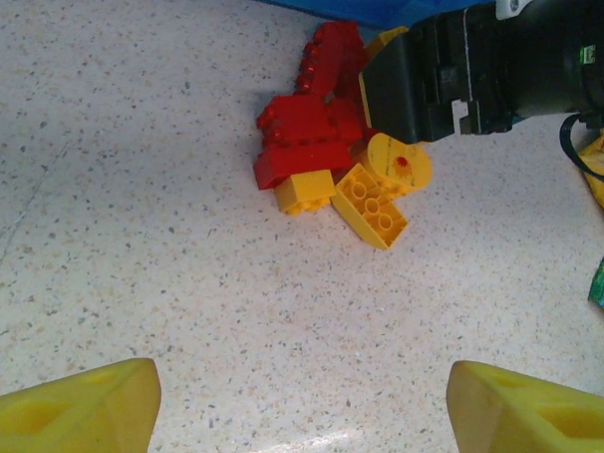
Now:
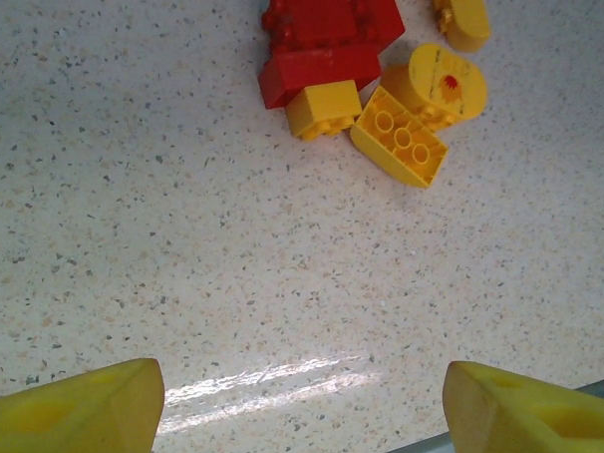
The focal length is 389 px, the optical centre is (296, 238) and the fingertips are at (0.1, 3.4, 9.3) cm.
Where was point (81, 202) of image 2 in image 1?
[106, 264]
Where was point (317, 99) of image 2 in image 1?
[300, 184]
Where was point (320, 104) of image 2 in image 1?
[302, 188]
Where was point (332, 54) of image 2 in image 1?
[312, 149]
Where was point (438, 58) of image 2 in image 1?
[390, 144]
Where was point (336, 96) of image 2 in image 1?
[315, 182]
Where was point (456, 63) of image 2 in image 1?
[405, 146]
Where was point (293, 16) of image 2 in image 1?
[281, 120]
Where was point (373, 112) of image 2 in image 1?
[351, 182]
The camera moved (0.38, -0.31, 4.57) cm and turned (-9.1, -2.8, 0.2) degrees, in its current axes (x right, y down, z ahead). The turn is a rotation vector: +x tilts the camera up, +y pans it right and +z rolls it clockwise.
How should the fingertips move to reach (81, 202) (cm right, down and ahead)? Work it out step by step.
Match in image 1: (106, 264)
Lens distortion: small
Corrected for the turn = (106, 264) rotated by (9.1, 2.8, -0.2) degrees = (129, 203)
Parallax in x = 129 - 81 = 48 px
Pixels from centre = 129 - 296 = -167 px
Depth = (focal length × move right - pixels from centre × move ahead) / parallax = (389 × 0.38 - (-167) × 4.57) / 48 = (147.82 - (-763.19)) / 48 = 911.01 / 48 = 19.0 cm
Right of the camera = (x - centre x) × depth / focal length = (81 - 296) × 19.0 / 389 = -10.5 cm
Down from the camera = (y - centre y) × depth / focal length = (202 - 238) × 19.0 / 389 = -1.8 cm
Offset = (right, down, depth) - fingertips = (-10.5, -1.8, 19.0) - (0.1, 3.4, 9.3) = (-10.6, -5.2, 9.7) cm
Between the fingers? no
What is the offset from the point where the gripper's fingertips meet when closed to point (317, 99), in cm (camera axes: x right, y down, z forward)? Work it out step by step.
Match in image 1: (300, 184)
Lens distortion: small
Corrected for the turn = (300, 184) rotated by (9.1, 2.8, -0.2) degrees = (319, 119)
Parallax in y = 119 - 99 = 20 px
Pixels from centre = 119 - 238 = -119 px
Depth = (focal length × move down - pixels from centre × move ahead) / parallax = (389 × (-0.31) - (-119) × 4.57) / 20 = (-120.59 - (-543.83)) / 20 = 423.24 / 20 = 21.2 cm
Right of the camera = (x - centre x) × depth / focal length = (317 - 296) × 21.2 / 389 = 1.1 cm
Down from the camera = (y - centre y) × depth / focal length = (99 - 238) × 21.2 / 389 = -7.6 cm
Offset = (right, down, depth) - fingertips = (1.1, -7.6, 21.2) - (0.1, 3.4, 9.3) = (1.0, -11.0, 11.9) cm
Between the fingers? no
